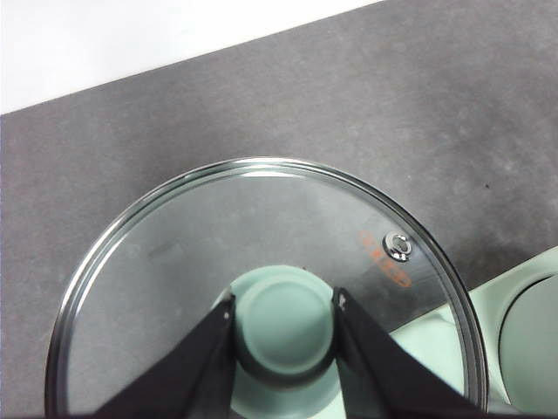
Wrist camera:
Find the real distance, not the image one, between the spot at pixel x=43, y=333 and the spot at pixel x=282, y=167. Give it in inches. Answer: 11.5
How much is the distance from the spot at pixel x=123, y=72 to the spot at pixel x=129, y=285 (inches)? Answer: 9.8
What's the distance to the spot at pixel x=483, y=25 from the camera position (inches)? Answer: 21.1
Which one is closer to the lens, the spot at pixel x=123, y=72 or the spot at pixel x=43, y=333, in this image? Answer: spot at pixel x=43, y=333
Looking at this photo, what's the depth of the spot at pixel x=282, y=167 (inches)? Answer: 7.0
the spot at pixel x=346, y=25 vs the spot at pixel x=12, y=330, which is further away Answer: spot at pixel x=346, y=25
